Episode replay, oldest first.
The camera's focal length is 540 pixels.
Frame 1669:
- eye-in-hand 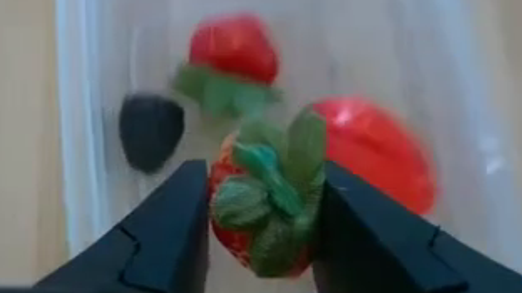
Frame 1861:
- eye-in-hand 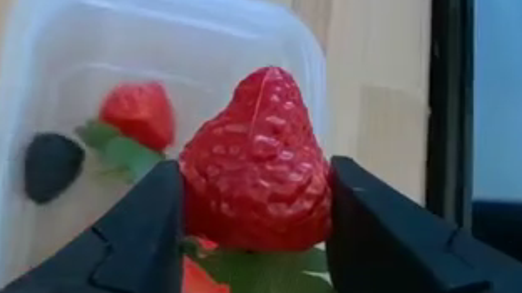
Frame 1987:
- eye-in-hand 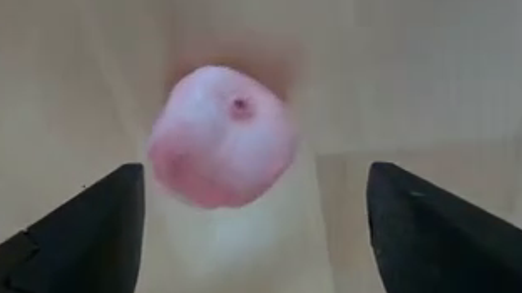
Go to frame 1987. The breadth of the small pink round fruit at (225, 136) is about 3.6 cm.
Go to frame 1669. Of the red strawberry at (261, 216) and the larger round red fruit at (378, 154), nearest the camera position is the red strawberry.
